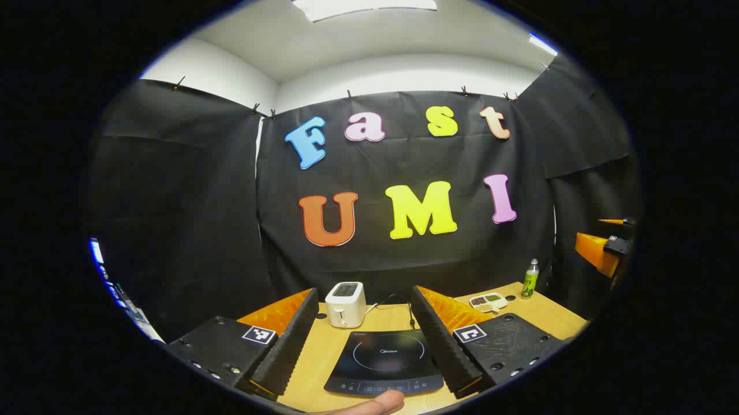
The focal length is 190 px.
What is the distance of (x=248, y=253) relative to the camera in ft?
2.617

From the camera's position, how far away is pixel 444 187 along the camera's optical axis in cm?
88.9

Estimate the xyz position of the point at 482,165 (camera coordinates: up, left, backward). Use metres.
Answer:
(0.280, -0.640, -0.860)

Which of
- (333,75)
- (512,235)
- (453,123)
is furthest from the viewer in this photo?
(333,75)

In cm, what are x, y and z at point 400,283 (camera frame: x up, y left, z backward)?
(-42.2, -16.8, -85.4)

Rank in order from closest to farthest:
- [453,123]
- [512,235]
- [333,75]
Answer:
[512,235] < [453,123] < [333,75]

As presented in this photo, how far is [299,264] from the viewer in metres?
0.898

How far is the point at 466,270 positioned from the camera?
0.794 meters

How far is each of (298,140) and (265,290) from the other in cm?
102.0

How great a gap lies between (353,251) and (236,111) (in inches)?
48.67

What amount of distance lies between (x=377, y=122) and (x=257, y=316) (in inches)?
44.34

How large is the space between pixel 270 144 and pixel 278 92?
1.547 m

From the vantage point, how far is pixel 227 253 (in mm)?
690

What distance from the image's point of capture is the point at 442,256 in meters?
0.837

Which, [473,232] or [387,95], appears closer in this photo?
[473,232]

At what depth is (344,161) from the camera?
3.169 feet

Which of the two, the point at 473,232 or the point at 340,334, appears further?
the point at 473,232

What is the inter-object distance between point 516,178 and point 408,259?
830 mm

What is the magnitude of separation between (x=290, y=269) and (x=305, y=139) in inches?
33.96

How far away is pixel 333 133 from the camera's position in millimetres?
995

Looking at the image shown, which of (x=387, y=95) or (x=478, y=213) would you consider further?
(x=387, y=95)

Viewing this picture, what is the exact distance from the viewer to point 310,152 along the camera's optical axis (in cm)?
98.8

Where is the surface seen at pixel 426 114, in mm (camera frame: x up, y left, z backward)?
(670, -366, -955)
